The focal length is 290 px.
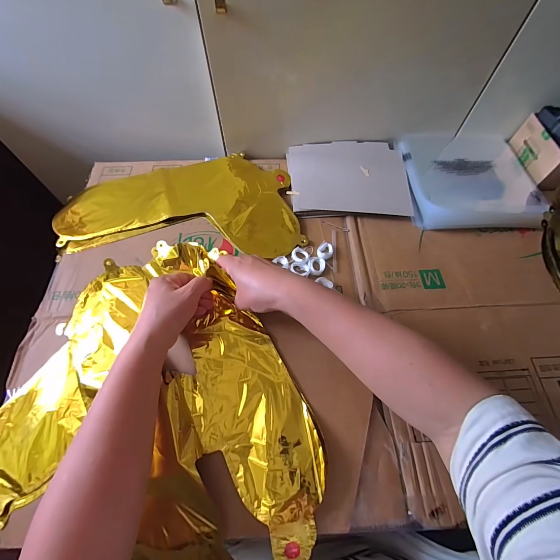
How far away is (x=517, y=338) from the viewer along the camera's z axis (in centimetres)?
40.8

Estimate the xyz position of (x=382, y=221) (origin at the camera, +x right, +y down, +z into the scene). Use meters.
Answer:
(0.179, -0.103, 0.501)

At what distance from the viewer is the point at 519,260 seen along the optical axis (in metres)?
0.467

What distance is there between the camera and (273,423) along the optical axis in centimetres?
34.9

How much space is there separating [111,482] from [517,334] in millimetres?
523

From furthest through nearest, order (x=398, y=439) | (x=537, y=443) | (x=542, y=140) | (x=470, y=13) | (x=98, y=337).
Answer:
(x=542, y=140)
(x=470, y=13)
(x=98, y=337)
(x=398, y=439)
(x=537, y=443)

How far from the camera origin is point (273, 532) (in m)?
0.296

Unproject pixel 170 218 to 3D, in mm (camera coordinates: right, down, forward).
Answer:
(-190, -106, 496)

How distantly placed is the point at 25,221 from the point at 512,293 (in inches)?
38.22

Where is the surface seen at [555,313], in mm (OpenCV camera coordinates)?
(415, 51, 432)

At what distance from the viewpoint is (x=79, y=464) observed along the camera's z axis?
0.792 feet

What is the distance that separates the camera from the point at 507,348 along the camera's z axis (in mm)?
403

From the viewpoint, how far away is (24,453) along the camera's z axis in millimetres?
338

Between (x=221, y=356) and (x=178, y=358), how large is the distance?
5.8 cm

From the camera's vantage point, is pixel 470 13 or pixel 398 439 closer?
pixel 398 439

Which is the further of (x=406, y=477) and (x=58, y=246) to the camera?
(x=58, y=246)

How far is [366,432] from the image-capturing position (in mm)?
350

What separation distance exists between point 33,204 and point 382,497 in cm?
87.2

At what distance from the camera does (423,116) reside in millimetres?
541

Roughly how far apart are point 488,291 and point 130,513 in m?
0.526

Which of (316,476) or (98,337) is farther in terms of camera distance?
(98,337)

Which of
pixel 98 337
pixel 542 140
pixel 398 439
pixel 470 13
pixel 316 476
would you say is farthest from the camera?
pixel 542 140

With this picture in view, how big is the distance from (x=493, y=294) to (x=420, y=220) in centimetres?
16.2
